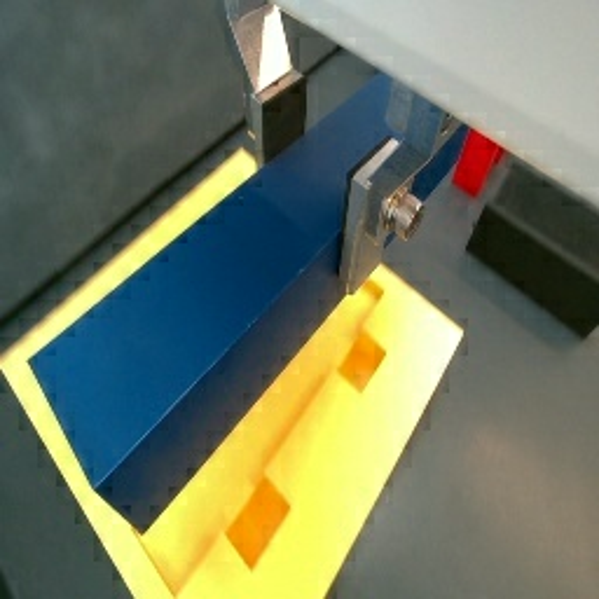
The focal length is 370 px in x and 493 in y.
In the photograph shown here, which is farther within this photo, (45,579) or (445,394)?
(445,394)

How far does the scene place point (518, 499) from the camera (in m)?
0.265

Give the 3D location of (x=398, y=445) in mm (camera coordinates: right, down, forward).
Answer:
(66, 66, 225)

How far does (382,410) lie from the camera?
0.773 ft

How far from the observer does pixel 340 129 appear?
0.169m

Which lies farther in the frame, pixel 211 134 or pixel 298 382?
pixel 211 134

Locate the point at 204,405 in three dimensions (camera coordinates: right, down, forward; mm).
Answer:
(-27, 24, 114)

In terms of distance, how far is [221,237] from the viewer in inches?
5.23

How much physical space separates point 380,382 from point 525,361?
160 millimetres

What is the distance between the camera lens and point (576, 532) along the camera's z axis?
256 millimetres

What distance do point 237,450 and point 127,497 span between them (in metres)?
0.128

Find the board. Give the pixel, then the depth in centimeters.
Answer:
(387, 401), 23.8 centimeters

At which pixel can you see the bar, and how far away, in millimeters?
(211, 317), 116 millimeters

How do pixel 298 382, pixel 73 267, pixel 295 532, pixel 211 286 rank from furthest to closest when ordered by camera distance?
pixel 73 267, pixel 298 382, pixel 295 532, pixel 211 286

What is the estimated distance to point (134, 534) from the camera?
0.665ft

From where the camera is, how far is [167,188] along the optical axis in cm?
39.9

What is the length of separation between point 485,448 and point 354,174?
0.774 feet

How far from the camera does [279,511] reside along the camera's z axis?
0.213 metres

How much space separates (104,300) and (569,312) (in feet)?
1.218
